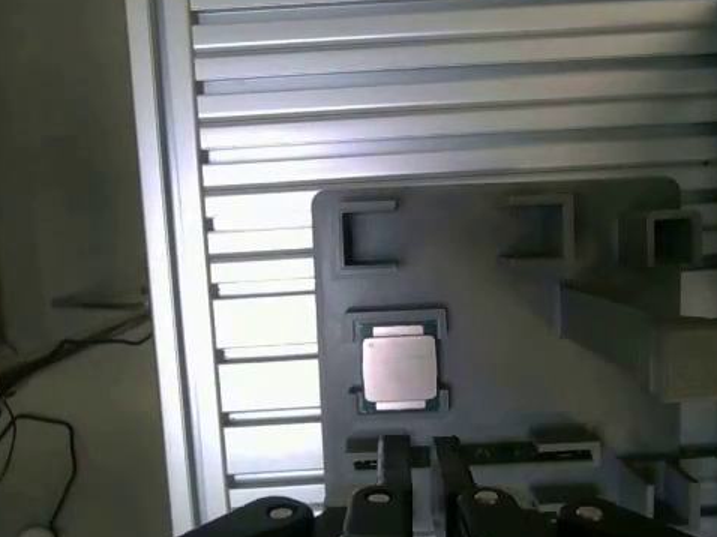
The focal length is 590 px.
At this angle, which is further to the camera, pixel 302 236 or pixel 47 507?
pixel 47 507

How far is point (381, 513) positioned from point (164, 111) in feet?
0.99

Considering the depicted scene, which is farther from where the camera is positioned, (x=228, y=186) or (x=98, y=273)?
(x=98, y=273)

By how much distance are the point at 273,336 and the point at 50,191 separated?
1011mm

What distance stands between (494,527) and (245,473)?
29.0cm

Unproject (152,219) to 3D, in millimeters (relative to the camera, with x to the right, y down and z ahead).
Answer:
(-119, -28, 343)

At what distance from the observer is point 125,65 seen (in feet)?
3.77

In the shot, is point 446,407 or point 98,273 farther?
point 98,273

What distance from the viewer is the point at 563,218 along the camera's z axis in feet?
0.98

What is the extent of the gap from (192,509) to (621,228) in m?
0.30

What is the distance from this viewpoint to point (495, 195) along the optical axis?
1.098 ft

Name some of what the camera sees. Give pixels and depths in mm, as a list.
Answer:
- grey holder (527, 344): 342 mm
- cpu (401, 362): 328 mm

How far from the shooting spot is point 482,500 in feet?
0.35

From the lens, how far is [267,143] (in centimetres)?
34.2

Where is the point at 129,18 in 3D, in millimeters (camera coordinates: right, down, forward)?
(-129, -141, 335)

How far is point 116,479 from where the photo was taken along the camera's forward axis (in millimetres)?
1211

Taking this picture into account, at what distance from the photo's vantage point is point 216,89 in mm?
343

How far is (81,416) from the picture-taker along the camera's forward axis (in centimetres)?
120.6
